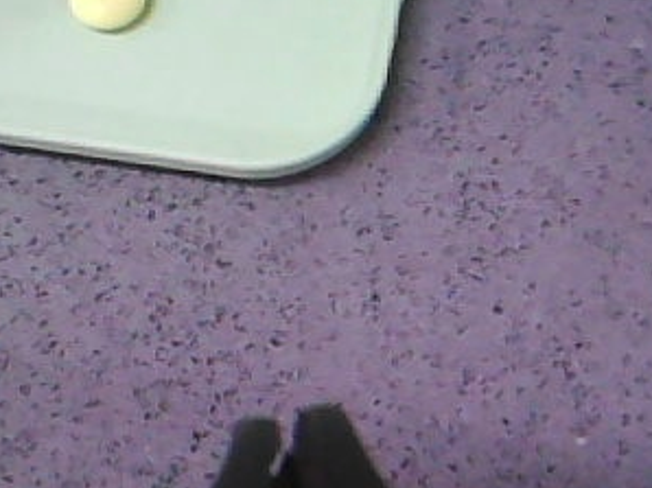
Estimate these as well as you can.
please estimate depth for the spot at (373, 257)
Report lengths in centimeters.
27.3 centimeters.
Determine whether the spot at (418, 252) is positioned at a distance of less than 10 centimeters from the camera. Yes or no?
No.
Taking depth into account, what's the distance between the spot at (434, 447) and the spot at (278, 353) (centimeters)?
4.3 centimeters.
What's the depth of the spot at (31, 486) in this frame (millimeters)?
250 millimeters.
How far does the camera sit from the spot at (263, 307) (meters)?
0.268 meters.
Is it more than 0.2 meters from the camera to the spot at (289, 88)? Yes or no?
Yes.
